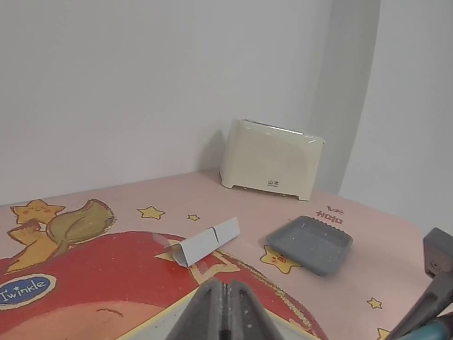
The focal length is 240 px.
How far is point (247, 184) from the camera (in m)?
0.576
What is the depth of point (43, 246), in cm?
22.5
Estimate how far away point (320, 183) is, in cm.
143.0
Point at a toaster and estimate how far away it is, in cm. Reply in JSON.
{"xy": [264, 156], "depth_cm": 56.4}
